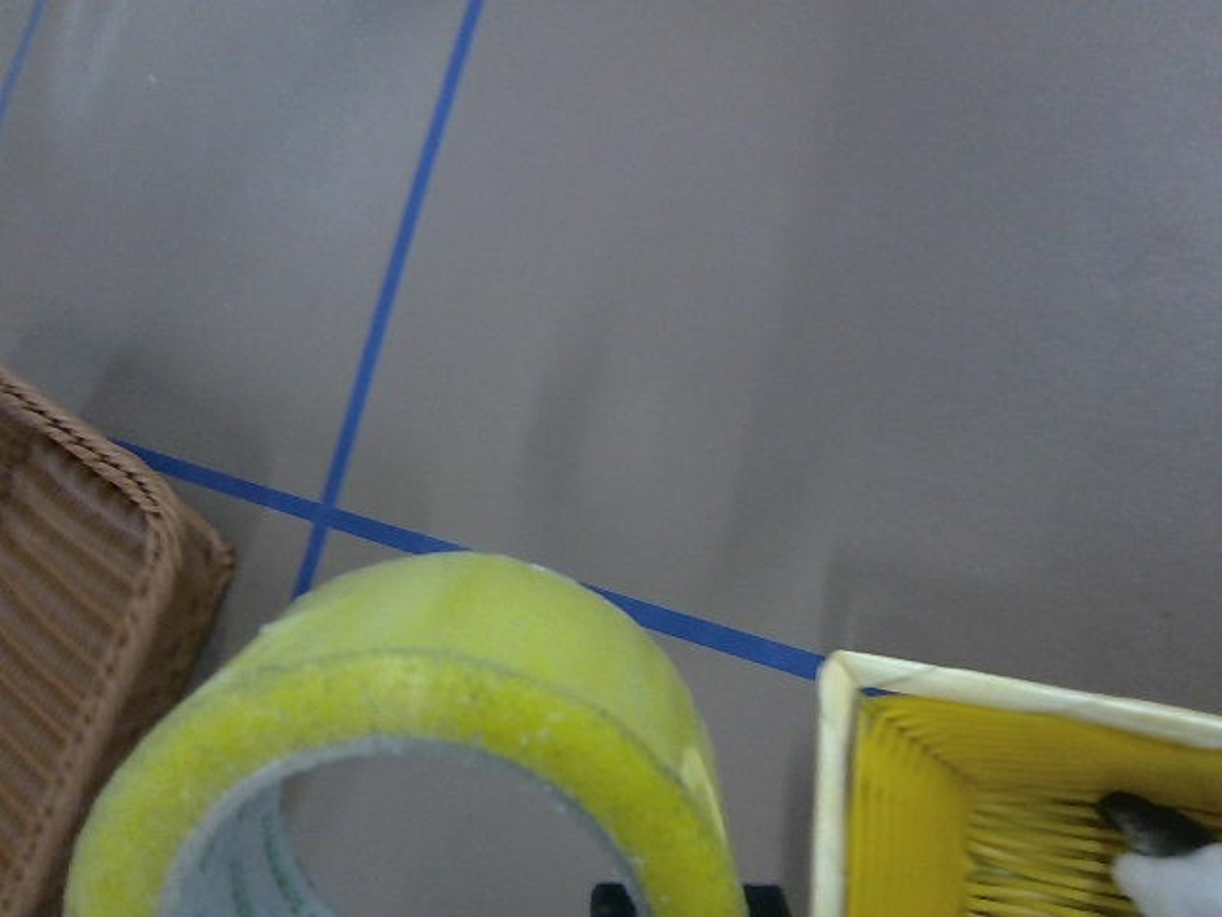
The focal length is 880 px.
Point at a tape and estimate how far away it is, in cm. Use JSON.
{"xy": [482, 654], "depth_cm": 10.7}
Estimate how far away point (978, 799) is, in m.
0.300
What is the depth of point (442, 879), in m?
0.377
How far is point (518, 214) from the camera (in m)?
0.442
